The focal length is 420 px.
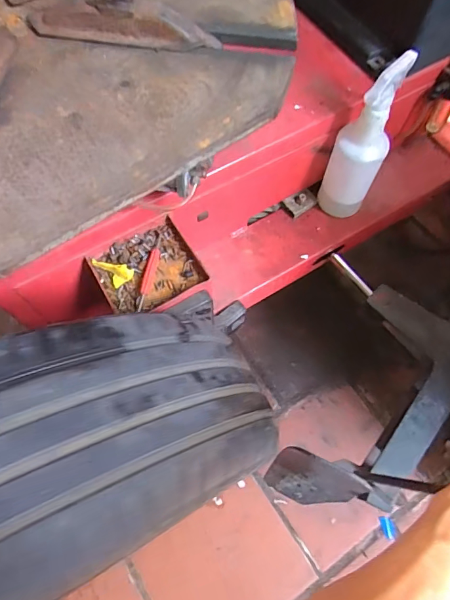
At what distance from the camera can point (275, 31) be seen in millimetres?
491

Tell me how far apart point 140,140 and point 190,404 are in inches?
10.55

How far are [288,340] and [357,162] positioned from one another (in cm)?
48.8

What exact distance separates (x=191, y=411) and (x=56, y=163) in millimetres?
275

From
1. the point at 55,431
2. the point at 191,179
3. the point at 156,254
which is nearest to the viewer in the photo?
the point at 55,431

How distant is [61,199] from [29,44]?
0.224 m

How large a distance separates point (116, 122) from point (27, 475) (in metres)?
0.332

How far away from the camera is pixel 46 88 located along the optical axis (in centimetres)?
44.9

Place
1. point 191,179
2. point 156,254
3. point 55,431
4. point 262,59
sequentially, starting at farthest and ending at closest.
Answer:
1. point 156,254
2. point 191,179
3. point 262,59
4. point 55,431

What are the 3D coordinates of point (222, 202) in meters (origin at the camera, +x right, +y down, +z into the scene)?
(-0.004, -0.161, 0.698)

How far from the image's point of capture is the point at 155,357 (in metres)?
0.432

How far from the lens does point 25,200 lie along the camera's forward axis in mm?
388

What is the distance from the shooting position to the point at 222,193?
680 mm

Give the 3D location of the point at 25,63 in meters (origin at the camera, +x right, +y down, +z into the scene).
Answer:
(-0.220, -0.260, 0.462)

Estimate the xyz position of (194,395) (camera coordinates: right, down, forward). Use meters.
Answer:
(-0.031, 0.098, 0.433)

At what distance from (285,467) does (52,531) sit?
0.477 metres

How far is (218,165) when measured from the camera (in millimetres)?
632

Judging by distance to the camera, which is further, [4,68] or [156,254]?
[156,254]

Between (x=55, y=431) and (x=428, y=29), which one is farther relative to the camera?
(x=428, y=29)

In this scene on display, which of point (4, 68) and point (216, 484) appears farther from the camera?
point (4, 68)

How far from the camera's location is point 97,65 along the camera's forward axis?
1.499 feet

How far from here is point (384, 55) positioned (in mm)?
699

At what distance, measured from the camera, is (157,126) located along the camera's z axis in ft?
1.407
